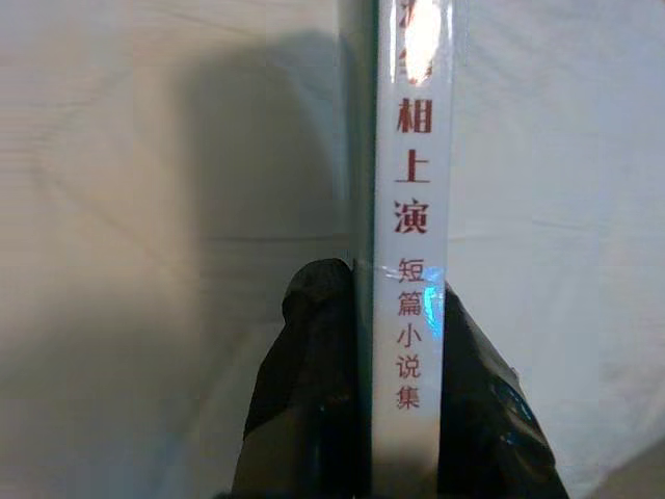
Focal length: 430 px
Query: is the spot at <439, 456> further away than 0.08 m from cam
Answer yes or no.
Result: No
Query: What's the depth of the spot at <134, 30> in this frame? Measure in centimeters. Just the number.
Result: 15.5
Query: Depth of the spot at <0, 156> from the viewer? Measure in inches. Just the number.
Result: 4.8
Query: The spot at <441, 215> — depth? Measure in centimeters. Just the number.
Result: 6.0
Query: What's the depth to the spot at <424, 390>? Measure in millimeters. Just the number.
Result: 59
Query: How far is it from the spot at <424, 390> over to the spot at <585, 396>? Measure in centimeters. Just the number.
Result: 21.0
